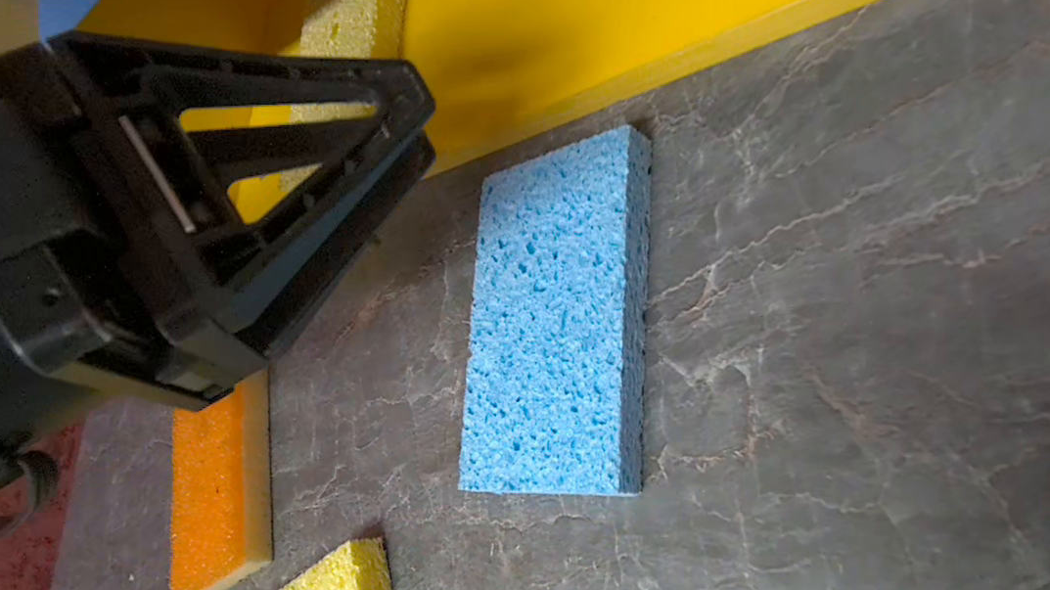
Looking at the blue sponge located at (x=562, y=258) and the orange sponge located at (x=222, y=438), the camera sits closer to the blue sponge.
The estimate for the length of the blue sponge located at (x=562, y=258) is 118 mm.
